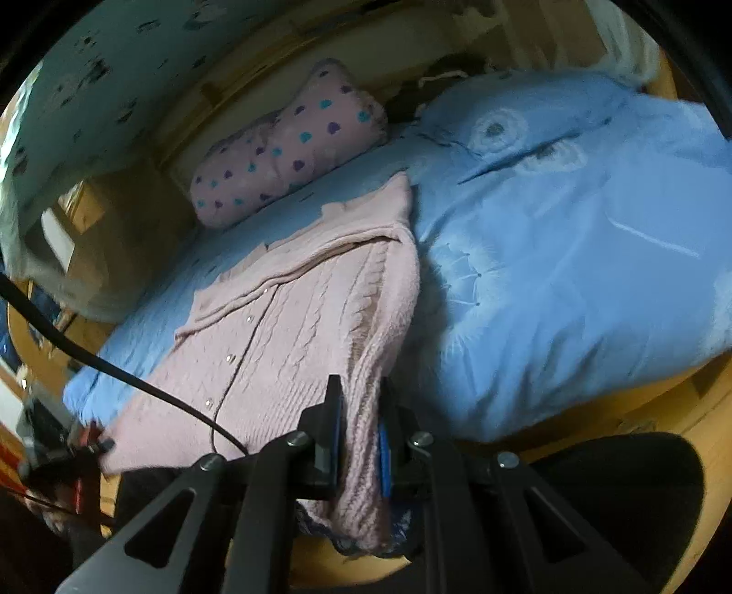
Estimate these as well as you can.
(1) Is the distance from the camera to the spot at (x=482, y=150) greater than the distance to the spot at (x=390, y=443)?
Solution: yes
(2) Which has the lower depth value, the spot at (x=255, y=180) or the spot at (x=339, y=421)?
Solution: the spot at (x=339, y=421)
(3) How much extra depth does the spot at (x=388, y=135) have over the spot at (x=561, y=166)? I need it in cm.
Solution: 61.5 cm
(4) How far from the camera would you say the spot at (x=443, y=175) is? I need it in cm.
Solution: 40.5 cm
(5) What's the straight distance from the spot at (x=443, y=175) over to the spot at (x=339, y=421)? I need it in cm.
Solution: 43.5 cm
